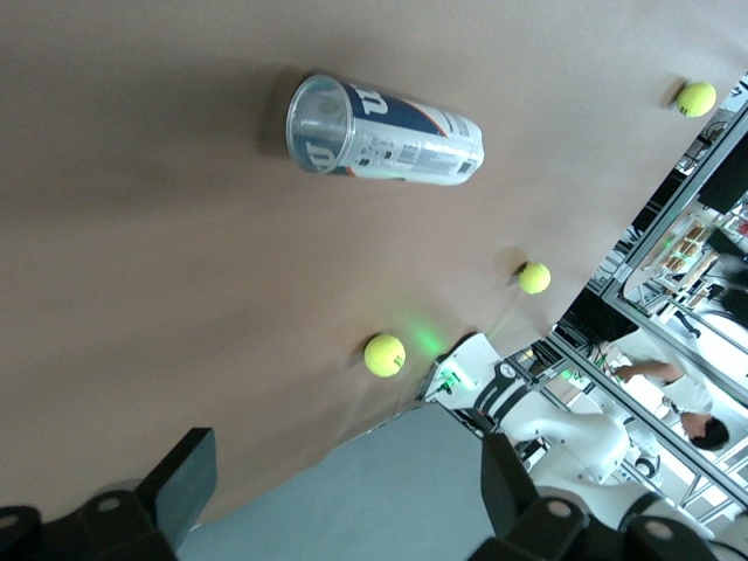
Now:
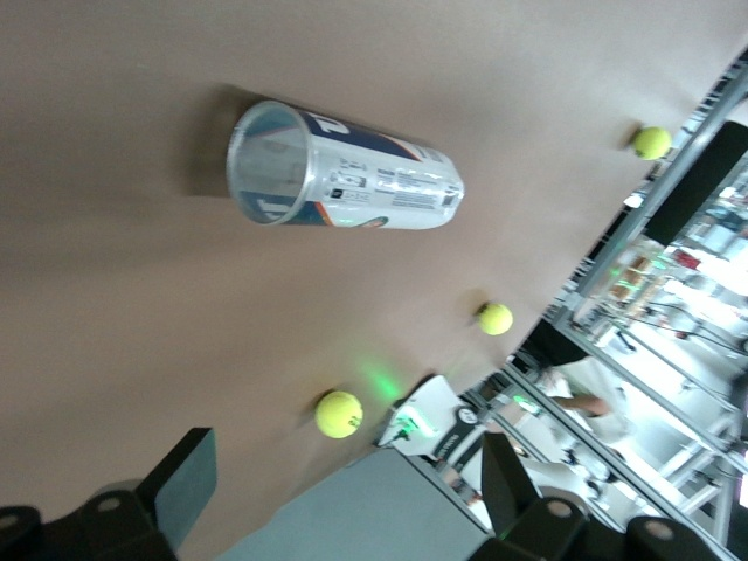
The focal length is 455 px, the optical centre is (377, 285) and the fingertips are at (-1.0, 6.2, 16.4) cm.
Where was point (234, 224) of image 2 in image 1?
[290, 173]
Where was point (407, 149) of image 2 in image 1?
[433, 119]
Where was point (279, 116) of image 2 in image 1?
[327, 87]
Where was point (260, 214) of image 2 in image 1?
[310, 165]
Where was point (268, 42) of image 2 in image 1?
[320, 26]
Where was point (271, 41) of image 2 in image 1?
[323, 25]
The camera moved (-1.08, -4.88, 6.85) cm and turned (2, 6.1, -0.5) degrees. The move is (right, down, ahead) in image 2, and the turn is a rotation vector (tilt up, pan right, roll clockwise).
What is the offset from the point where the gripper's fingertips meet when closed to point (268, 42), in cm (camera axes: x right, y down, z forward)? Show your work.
In image 1: (320, 26)
Lens distortion: too large to triangulate
Depth by eye ~ 27.1 cm
Right of the camera ~ -6.6 cm
Down from the camera ~ -14.6 cm
From the fingertips = (right, down, depth) - fingertips = (-6.6, -14.6, 27.1) - (-1.0, 6.2, 16.4) = (-5.6, -20.8, 10.7) cm
Between the fingers? no
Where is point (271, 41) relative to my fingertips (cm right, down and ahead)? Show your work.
In image 1: (323, 25)
Lens distortion: too large to triangulate
Depth by eye ~ 27.3 cm
Right of the camera ~ -6.4 cm
Down from the camera ~ -14.8 cm
From the fingertips = (right, down, depth) - fingertips = (-6.4, -14.8, 27.3) - (-1.0, 6.2, 16.4) = (-5.4, -21.0, 10.9) cm
Between the fingers? no
